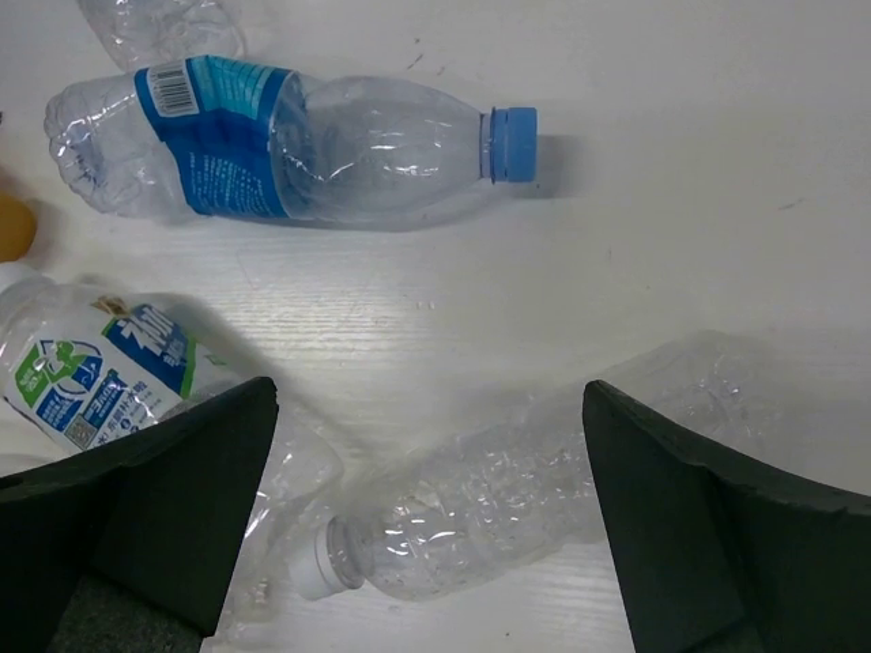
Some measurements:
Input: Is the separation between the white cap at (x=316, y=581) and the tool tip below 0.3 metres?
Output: Yep.
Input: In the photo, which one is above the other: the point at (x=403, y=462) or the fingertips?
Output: The fingertips.
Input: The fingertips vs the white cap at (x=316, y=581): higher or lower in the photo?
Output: Higher.
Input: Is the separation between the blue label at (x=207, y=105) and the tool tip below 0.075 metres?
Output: Nope.
